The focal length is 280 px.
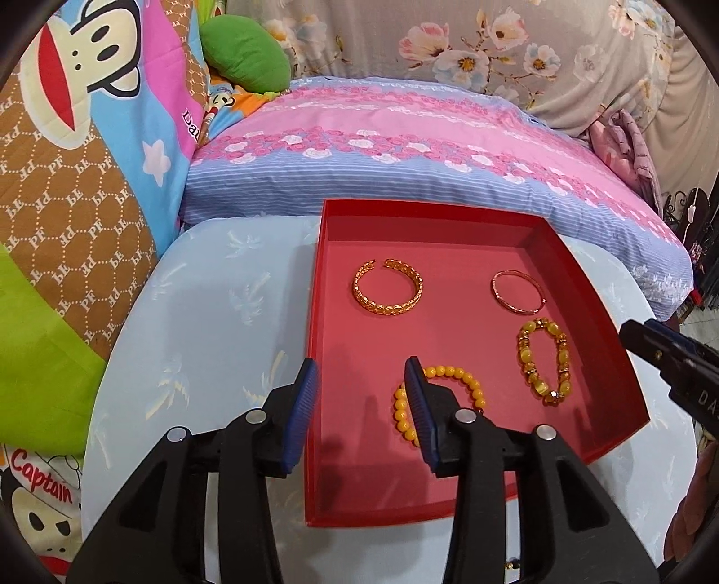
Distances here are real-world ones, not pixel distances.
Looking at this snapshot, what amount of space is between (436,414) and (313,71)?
1.114 m

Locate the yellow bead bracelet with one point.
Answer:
(401,415)

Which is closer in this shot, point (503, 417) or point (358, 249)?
point (503, 417)

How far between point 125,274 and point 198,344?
0.116 m

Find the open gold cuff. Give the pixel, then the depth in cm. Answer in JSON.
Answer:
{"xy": [388, 287], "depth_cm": 23.3}

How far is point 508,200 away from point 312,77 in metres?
0.863

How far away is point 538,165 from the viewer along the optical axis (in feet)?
1.348

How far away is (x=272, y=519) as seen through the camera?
11.6 centimetres

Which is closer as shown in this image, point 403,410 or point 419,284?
point 403,410

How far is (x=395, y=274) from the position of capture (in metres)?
0.243

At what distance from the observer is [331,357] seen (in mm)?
189

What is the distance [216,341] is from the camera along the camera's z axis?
0.192 metres

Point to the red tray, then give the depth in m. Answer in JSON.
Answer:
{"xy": [314, 314], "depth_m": 0.163}

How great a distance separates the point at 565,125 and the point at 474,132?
738 millimetres

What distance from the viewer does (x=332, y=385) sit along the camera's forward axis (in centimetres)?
17.6

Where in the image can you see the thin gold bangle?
(516,289)

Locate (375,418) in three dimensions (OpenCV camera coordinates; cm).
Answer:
(1.0, 8.0, 16.3)

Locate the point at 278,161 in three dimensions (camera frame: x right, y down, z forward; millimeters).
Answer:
(-103, -166, 315)

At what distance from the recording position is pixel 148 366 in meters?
0.169

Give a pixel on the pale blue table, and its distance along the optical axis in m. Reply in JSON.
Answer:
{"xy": [202, 292], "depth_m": 0.222}

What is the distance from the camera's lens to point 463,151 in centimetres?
38.8

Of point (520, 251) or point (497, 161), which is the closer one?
point (520, 251)
